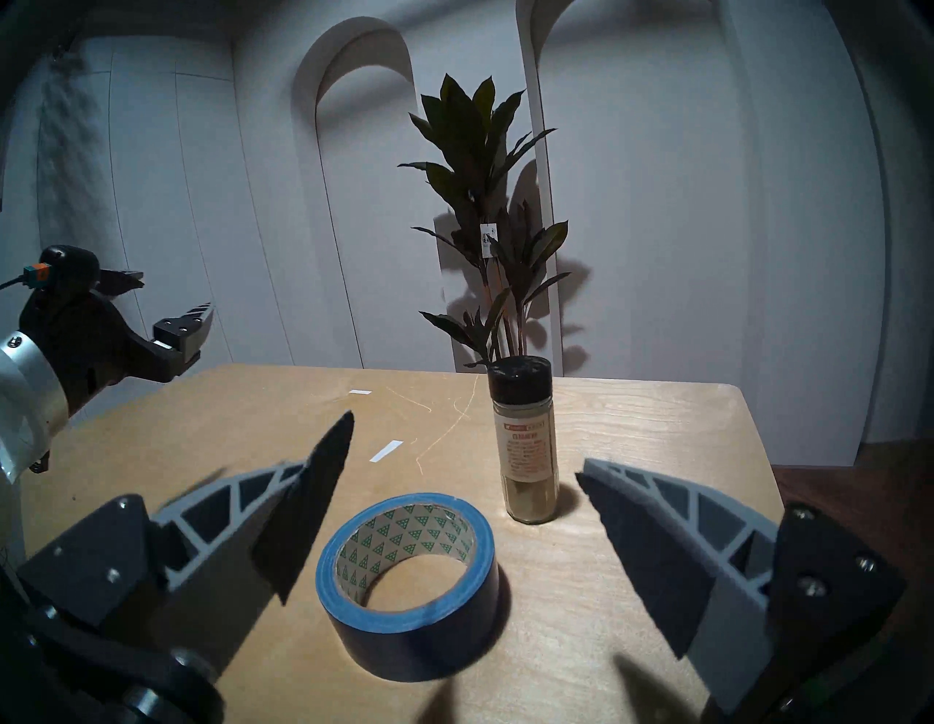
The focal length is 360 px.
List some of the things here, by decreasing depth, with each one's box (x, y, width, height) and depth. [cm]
- green potted plant: [400, 76, 170, 290]; 141.0 cm
- glass spice jar: [487, 355, 72, 168]; 21.8 cm
- blue tape roll: [316, 493, 183, 189]; 14.9 cm

